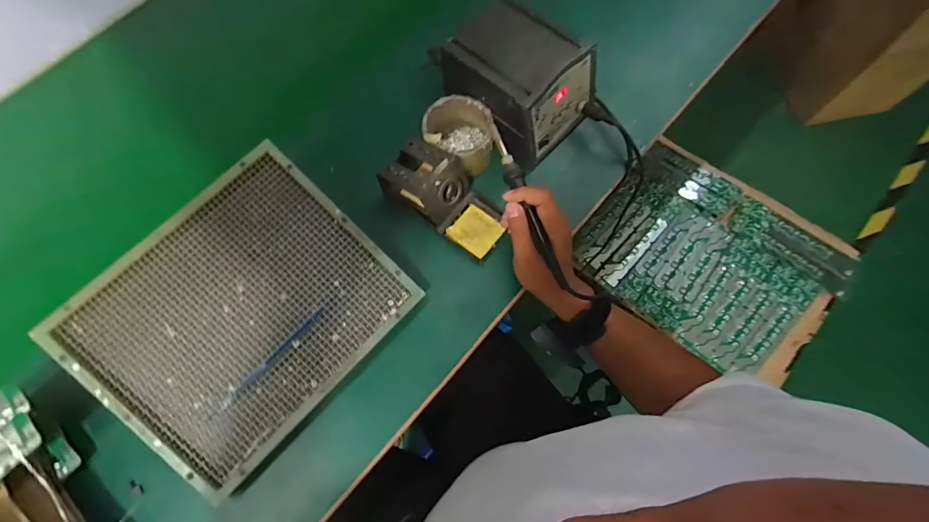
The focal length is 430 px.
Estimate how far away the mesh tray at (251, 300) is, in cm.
46.3
